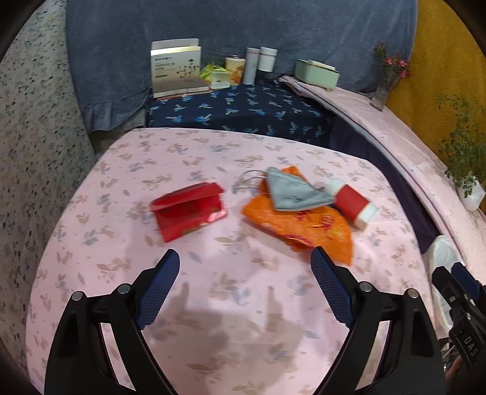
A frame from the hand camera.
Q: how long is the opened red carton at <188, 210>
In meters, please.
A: About 0.090 meters.
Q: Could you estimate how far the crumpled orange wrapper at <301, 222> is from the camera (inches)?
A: About 7.9 inches.
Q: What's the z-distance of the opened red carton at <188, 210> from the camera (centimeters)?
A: 22.6 centimeters or so.
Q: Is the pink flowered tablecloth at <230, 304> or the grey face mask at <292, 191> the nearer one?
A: The closer one is the pink flowered tablecloth.
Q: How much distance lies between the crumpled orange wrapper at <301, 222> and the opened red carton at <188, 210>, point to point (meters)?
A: Roughly 0.136 meters.
